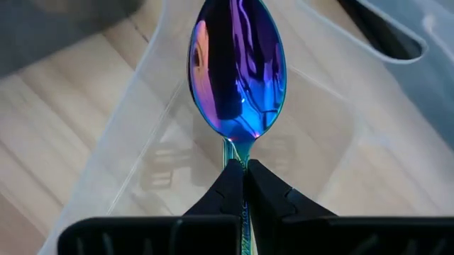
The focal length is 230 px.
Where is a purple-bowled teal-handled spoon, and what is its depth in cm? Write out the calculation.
Position in the image: (237, 70)
Edges: (189, 85), (286, 85)
Apparent size = 286 − 189 = 97 px
Actual size ≈ 4.6 cm
Distance = focal length × actual size / apparent size = 230 × 4.6 / 97 = 10.9 cm
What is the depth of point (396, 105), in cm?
16.0
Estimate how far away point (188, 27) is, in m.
0.150
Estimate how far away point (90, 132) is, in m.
0.151
